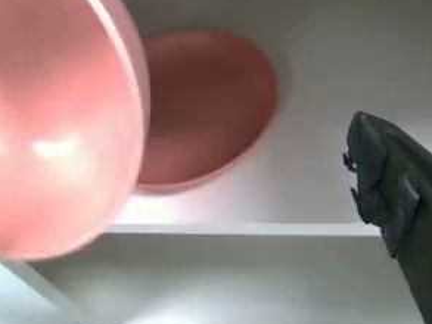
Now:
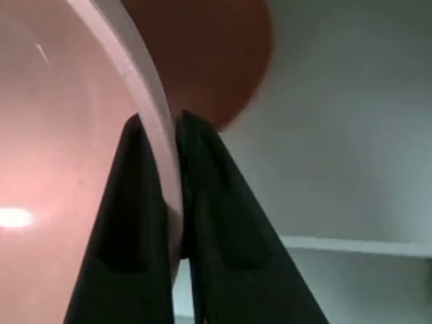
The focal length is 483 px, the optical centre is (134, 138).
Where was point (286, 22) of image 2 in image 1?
[286, 83]
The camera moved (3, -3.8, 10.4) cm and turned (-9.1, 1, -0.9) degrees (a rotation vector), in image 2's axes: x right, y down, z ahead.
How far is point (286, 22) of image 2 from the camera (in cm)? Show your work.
Same point in image 1: (286, 83)
Lens distortion: small
With the camera's turn undone = (286, 83) rotated by (9.1, -1, 0.9) degrees = (283, 6)
Shift in y = 6 − 22 = -16 px
Pixels from centre = 6 − 138 = -132 px
Depth = (focal length × move down − pixels from centre × move ahead) ÷ shift = (483 × (-3.8) − (-132) × 10.4) ÷ (-16) = (-1835.4 − (-1372.8)) ÷ (-16) = -462.6 ÷ (-16) = 28.9 cm
